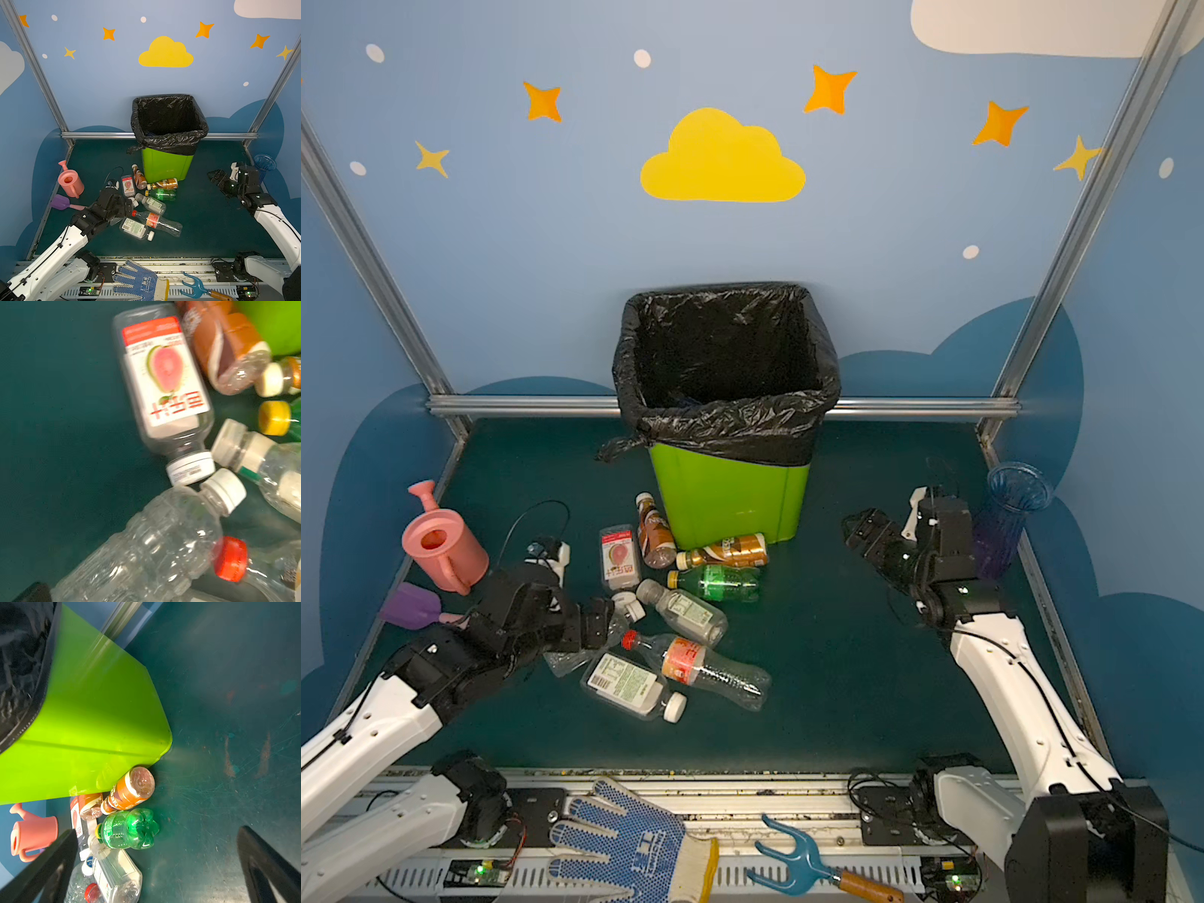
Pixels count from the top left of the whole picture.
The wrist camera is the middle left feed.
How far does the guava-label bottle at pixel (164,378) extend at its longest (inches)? 6.1 in
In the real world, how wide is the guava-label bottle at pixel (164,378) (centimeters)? 6.3 cm
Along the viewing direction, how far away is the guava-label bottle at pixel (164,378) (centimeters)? 21.9 cm
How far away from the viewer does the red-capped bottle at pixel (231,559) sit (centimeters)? 19.2 cm
